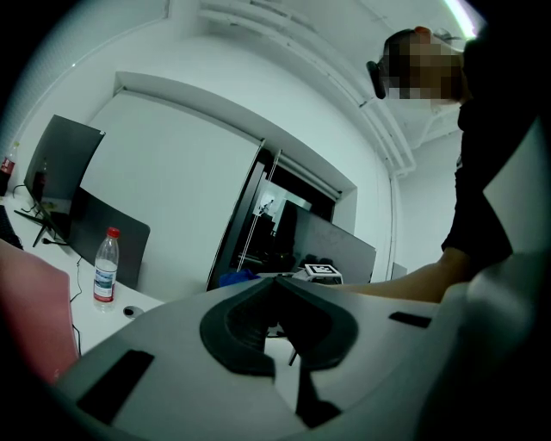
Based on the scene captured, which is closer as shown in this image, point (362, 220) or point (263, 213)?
point (263, 213)

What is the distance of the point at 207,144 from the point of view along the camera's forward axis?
0.637 meters

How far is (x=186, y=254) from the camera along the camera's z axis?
54.8 centimetres

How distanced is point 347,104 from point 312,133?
3.451 ft

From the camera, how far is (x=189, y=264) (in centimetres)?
55.0

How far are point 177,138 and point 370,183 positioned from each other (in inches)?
67.15

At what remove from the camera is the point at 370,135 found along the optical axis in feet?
4.573

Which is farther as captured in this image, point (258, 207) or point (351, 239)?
point (258, 207)

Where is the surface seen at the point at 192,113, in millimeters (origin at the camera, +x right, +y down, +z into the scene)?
(-516, -654, 603)

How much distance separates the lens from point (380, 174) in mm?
1443

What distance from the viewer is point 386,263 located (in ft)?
4.154

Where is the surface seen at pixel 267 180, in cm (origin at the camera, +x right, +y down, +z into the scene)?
(-5.0, -25.7, 88.8)

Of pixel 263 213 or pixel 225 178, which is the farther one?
pixel 263 213

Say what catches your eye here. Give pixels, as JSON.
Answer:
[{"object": "blue cloth", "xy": [234, 277]}]

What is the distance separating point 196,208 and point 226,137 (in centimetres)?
47.0

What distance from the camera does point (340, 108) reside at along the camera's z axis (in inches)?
47.99

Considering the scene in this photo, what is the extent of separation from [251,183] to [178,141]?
1.654ft

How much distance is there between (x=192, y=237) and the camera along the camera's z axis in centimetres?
57.0
